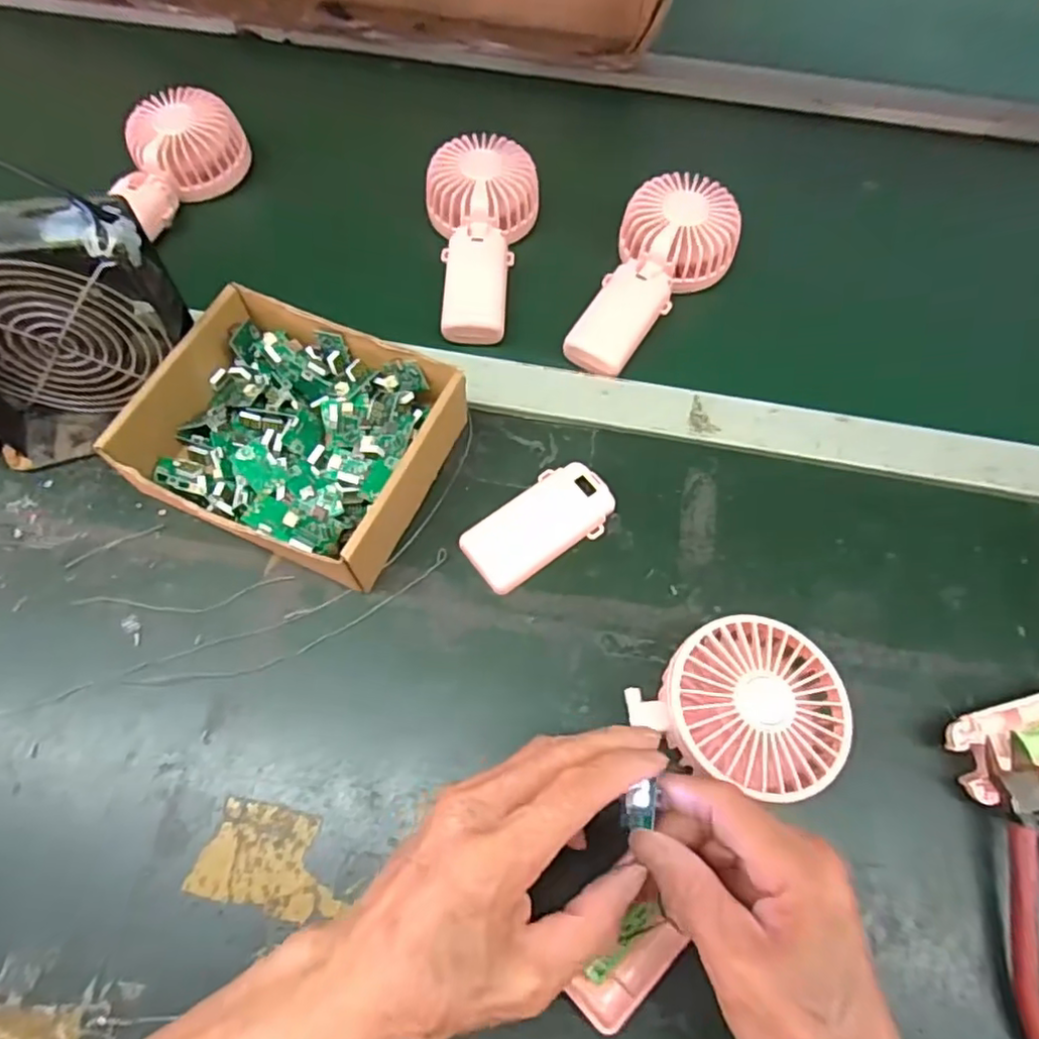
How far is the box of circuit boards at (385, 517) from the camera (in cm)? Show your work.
Edge pixels: (153, 372), (426, 497)
True size ≈ 18.2 cm
Size in pixels = √((426 - 153)² + (497 - 372)²) = 300 px
Focal length ≈ 640 px
Distance = focal length × true size / size in pixels = 640 × 18.2 / 300 = 38.8 cm
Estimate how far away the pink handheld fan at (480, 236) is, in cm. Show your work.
Edge pixels: (481, 133), (481, 346)
True size ≈ 15.9 cm
Size in pixels = 346 - 133 = 213 px
Distance = focal length × true size / size in pixels = 640 × 15.9 / 213 = 47.8 cm
